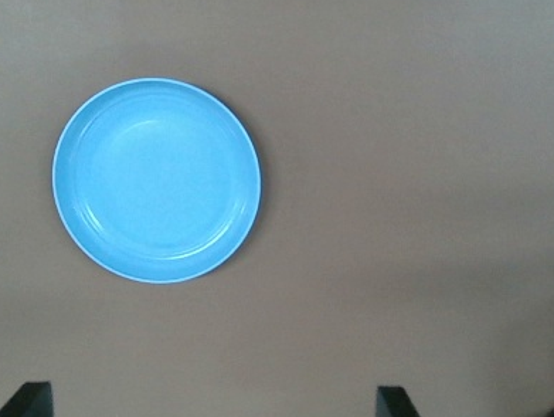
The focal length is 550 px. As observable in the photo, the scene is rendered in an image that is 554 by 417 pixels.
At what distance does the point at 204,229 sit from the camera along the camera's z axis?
0.548 m

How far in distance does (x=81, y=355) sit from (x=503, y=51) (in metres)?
0.526

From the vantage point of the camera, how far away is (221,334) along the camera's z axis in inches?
22.81

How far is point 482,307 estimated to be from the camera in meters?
0.578

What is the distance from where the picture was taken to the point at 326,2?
1.667 feet

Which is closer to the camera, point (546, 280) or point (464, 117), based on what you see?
point (464, 117)

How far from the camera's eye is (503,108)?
533mm

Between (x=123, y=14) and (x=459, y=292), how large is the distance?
43.3cm

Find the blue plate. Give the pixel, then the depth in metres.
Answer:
(157,179), 0.537 metres

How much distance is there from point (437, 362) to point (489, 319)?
0.232ft

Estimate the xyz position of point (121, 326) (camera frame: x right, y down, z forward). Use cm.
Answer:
(-16.5, 12.5, 57.6)

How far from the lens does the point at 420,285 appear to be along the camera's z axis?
572 millimetres

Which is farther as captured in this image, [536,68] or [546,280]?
[546,280]

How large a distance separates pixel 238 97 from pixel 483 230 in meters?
0.279

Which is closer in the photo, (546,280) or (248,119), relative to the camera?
(248,119)

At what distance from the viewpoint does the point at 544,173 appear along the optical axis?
0.548m

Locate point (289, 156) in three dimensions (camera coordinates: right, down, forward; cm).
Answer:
(1.2, -5.1, 54.0)

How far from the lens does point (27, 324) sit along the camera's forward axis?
22.56 inches
